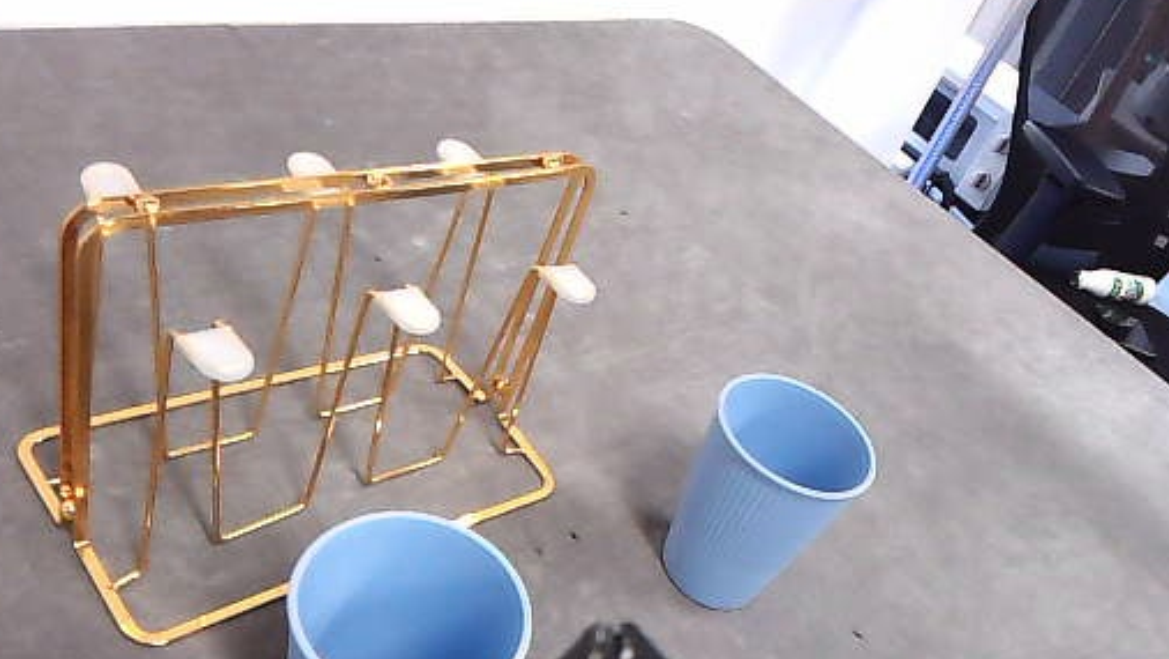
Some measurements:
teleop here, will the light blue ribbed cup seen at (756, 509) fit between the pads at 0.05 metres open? No
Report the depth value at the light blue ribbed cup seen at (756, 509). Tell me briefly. About 0.49 metres.
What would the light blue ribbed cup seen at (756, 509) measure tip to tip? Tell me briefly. 0.12 metres end to end.
